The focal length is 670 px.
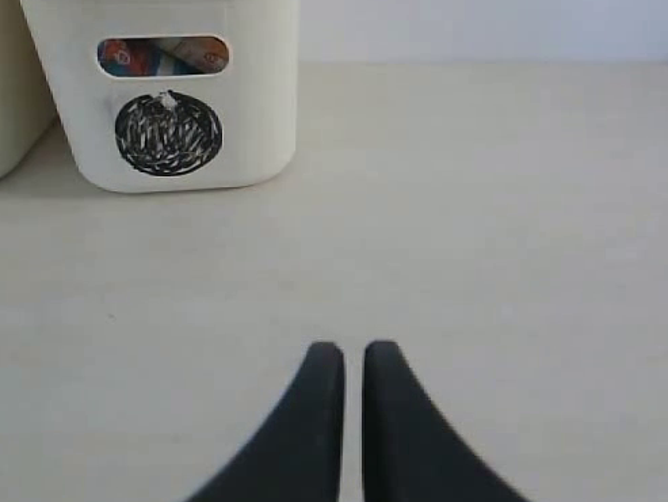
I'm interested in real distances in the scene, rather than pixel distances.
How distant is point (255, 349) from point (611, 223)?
256 mm

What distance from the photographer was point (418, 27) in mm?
642

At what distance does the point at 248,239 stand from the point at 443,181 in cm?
15.4

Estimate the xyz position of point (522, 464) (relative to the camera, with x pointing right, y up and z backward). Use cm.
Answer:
(8.5, -9.6, -30.7)

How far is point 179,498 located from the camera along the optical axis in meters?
0.298

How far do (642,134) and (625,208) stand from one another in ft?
0.389

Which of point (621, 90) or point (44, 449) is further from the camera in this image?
point (621, 90)

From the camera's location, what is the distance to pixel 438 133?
54.9cm

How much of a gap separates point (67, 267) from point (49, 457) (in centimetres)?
13.6

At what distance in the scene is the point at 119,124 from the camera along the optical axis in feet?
1.429

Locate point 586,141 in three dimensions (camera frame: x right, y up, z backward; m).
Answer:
(0.207, 0.090, -0.538)

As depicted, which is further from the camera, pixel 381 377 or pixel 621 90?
pixel 621 90

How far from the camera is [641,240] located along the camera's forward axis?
0.433m

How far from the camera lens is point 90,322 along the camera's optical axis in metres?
0.381

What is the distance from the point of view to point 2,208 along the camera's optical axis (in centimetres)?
46.9

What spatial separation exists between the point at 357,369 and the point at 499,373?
0.258 metres

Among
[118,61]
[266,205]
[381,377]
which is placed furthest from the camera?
[266,205]

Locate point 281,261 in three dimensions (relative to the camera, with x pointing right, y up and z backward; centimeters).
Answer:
(-3.3, -0.6, -42.1)

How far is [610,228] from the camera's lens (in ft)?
1.455

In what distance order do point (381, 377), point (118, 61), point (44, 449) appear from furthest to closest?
point (118, 61) → point (44, 449) → point (381, 377)

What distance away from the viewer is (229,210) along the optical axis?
0.464 m

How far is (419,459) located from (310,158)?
1.478 feet

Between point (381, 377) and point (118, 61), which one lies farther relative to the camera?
point (118, 61)
